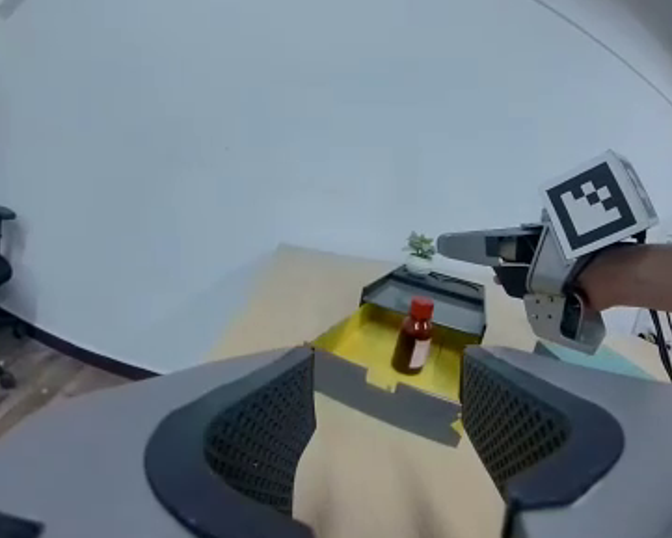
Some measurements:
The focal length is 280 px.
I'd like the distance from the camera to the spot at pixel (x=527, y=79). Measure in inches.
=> 34.4 in, roughly.
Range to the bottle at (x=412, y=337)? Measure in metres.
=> The camera is 0.365 m from the bottle at (x=412, y=337).
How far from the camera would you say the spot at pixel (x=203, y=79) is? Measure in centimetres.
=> It's 84.8 cm away.
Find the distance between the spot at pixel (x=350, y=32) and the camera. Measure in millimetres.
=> Looks like 814 mm.
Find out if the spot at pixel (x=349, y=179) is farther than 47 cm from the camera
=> Yes
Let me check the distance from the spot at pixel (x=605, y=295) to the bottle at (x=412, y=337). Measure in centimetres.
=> Around 23.7 cm, point to point.
